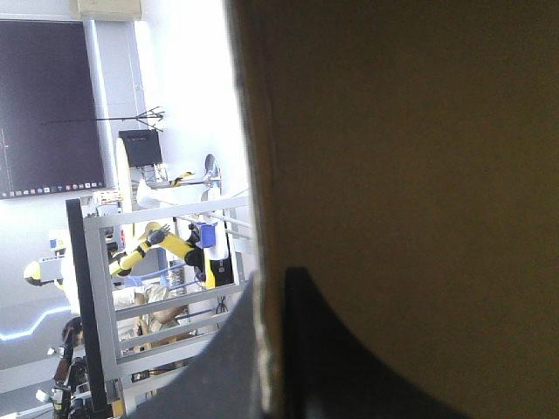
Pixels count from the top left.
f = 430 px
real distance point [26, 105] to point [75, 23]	1.2 metres.
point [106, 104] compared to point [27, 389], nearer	Point [27, 389].
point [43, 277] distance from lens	3.0 metres.
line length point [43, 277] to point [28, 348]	2.0 metres.
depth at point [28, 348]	4.4 metres.
